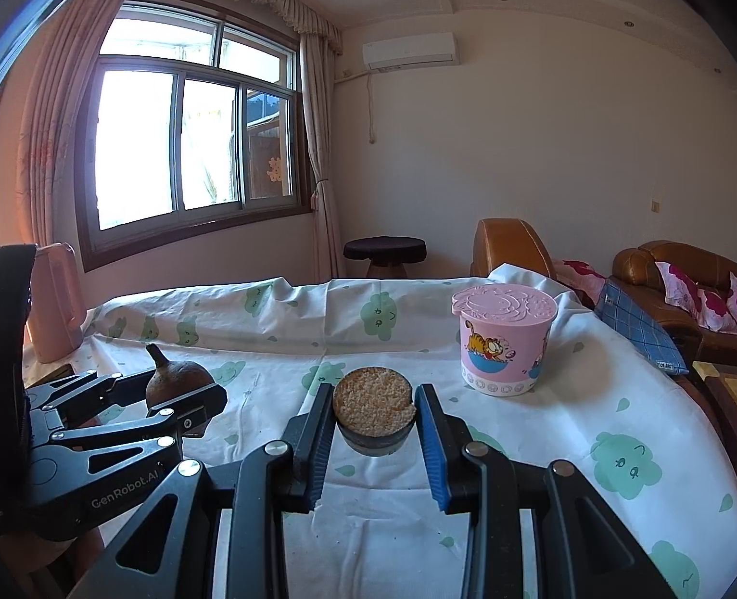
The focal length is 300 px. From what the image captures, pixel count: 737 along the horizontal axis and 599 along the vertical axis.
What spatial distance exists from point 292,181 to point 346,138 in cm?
65.2

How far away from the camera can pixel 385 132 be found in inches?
87.39

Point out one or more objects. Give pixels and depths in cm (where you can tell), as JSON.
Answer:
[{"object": "tablecloth", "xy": [587, 417], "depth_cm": 17.8}, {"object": "window", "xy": [187, 143]}]

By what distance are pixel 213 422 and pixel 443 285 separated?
0.316 metres

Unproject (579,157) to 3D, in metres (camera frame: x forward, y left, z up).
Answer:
(1.674, -1.637, 1.142)

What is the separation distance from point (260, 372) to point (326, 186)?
7.237ft

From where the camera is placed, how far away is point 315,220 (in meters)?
2.337

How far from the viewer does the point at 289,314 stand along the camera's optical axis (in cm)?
36.9

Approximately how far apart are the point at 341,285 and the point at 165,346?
0.286 metres

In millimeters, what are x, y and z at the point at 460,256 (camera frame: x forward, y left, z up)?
(2314, -744, 358)

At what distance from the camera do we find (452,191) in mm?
2182

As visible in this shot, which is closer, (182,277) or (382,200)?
(182,277)

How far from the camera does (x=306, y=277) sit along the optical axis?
7.794 ft

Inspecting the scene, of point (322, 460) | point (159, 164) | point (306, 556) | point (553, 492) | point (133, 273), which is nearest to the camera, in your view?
point (553, 492)

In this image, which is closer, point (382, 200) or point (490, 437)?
point (490, 437)

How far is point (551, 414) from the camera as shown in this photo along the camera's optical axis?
21.0 centimetres

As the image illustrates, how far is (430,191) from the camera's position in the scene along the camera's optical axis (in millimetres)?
2247

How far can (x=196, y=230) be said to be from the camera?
1379 mm
